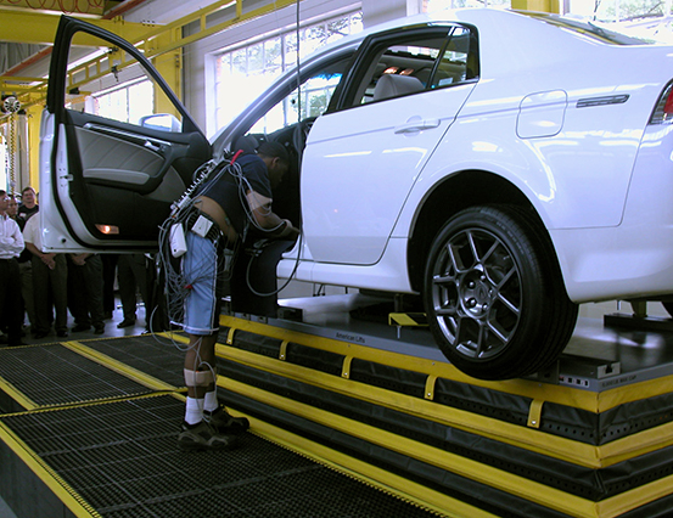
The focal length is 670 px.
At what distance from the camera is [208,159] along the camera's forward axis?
4.36m

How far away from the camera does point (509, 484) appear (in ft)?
7.77

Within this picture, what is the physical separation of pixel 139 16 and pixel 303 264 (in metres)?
9.80

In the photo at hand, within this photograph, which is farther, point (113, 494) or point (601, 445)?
point (113, 494)

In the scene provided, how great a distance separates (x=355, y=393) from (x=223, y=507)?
791 mm

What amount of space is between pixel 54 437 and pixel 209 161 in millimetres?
1714

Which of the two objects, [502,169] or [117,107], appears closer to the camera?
[502,169]

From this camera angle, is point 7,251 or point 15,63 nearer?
point 7,251

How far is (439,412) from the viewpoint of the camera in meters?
2.69

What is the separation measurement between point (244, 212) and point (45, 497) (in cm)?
160

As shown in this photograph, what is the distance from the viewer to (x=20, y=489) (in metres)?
3.28

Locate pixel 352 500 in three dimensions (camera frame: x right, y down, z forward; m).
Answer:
(0.06, 0.96, 2.70)

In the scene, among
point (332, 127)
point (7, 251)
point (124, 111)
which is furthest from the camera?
point (124, 111)

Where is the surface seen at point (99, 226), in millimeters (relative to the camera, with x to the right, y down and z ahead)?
(-1380, -189, 3963)

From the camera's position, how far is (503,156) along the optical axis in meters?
2.30

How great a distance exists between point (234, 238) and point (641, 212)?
221 centimetres

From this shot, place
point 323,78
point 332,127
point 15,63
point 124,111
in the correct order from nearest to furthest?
point 332,127, point 323,78, point 124,111, point 15,63

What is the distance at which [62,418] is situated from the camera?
3.92 meters

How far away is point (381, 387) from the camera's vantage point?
9.98 ft

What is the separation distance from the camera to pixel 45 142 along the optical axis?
3886mm

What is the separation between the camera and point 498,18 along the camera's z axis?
2.55 m

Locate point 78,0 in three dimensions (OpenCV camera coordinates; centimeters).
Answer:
(-427, -429, 1121)

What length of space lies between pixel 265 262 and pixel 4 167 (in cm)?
2271
